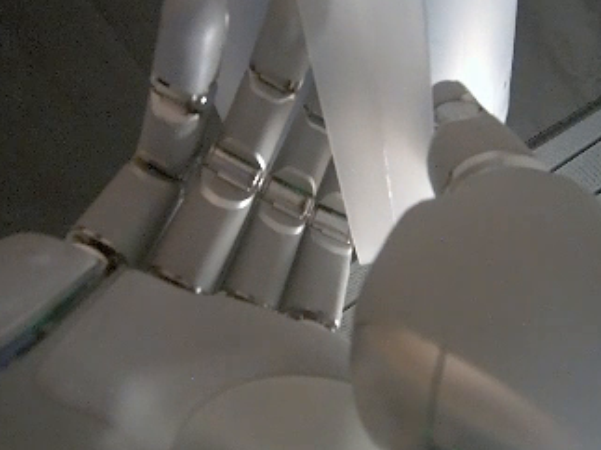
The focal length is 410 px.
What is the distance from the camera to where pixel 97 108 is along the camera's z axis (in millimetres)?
572

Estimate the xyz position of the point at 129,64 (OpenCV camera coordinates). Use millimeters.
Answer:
(-237, -207, 556)

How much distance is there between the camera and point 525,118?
84.9 cm

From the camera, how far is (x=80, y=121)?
574mm

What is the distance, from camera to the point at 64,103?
55.4 centimetres

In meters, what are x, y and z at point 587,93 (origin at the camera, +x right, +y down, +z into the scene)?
(0.603, -0.257, 0.870)

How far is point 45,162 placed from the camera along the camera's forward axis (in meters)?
0.588

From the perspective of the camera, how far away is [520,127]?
0.857 meters

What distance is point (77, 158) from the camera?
1.967 feet

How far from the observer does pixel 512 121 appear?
0.843 metres

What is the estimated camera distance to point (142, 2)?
0.522 metres

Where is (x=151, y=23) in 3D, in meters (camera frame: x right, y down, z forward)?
(-0.200, -0.252, 0.537)
